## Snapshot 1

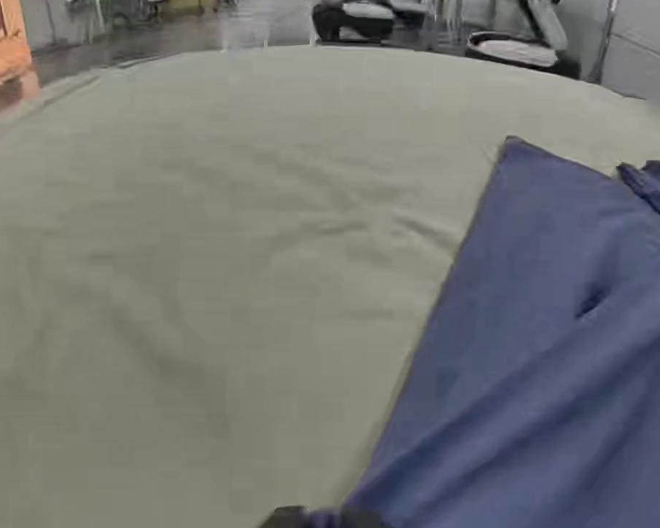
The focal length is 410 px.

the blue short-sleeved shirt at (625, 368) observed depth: 184 mm.
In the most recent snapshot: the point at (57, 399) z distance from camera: 177 mm.
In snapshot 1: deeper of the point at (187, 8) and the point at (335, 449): The point at (187, 8).
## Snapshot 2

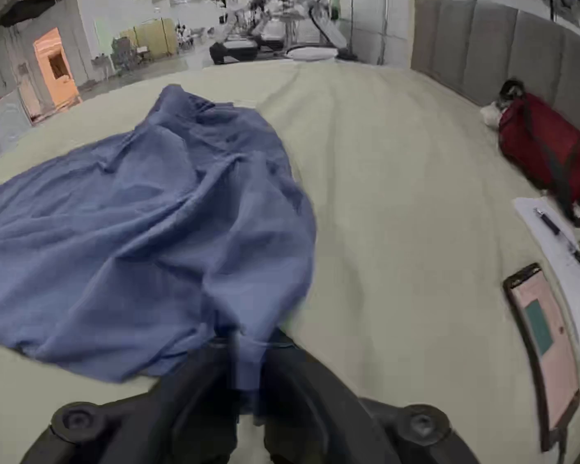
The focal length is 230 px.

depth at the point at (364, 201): 192 mm.
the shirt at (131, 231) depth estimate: 120 mm.
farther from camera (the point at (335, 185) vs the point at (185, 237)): The point at (335, 185).
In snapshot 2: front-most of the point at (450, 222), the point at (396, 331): The point at (396, 331).
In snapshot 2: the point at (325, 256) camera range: 155 mm.
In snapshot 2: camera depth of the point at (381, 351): 115 mm.
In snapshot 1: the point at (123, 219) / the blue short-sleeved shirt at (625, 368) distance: 362 mm.
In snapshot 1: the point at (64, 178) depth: 383 mm.
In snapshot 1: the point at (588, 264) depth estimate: 257 mm.
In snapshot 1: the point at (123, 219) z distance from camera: 307 mm.
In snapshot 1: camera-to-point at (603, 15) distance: 2537 mm.
